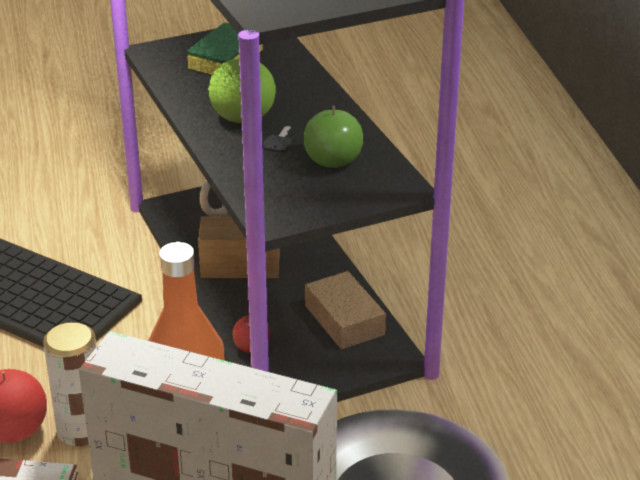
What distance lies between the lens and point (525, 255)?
5.760 ft

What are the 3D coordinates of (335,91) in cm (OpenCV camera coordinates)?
(1.8, -17.3, 161.0)

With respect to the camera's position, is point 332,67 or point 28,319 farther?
point 332,67

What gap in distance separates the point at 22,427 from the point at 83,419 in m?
0.064

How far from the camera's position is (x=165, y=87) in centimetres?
161.7

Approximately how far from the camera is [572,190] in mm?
1878

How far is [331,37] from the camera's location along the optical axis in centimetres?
224.5

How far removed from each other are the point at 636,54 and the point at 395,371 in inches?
23.12

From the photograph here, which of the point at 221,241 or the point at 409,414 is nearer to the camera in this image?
the point at 409,414

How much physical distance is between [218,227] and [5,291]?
26.9 cm

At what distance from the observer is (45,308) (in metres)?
1.640

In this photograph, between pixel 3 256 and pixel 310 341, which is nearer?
pixel 310 341

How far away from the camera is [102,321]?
1625 millimetres

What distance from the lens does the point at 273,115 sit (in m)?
1.565

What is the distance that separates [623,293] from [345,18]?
616 millimetres

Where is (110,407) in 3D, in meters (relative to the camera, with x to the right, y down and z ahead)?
(-0.175, 0.140, 1.154)

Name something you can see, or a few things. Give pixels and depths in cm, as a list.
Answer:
- can (65,379): 141.3 cm

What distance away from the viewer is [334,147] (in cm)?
143.9
